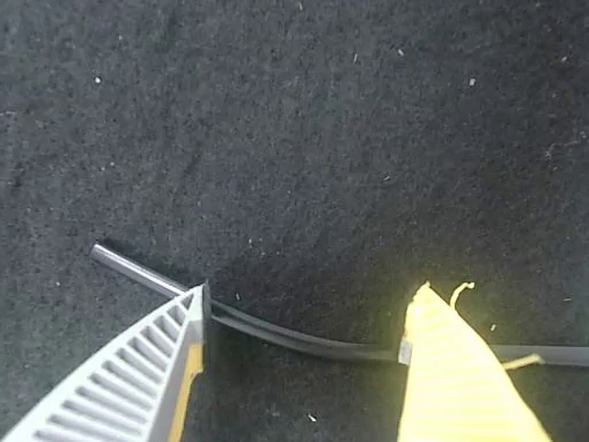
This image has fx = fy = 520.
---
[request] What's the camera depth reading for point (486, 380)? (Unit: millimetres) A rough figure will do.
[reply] approx. 97mm
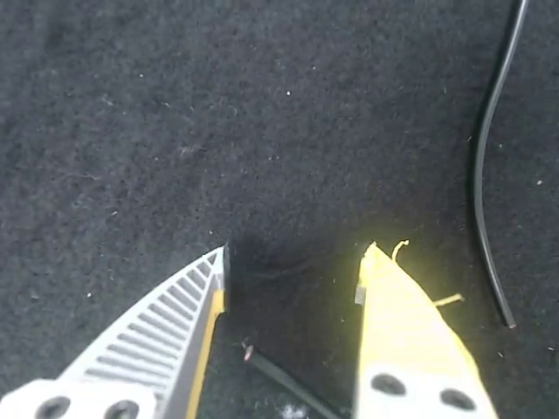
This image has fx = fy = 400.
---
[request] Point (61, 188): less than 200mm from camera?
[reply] yep
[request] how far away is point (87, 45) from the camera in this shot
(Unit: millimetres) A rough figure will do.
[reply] approx. 119mm
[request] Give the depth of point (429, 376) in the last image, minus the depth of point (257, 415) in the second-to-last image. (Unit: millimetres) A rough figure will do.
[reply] -57mm
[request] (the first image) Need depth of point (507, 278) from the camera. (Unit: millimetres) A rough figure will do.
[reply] approx. 137mm
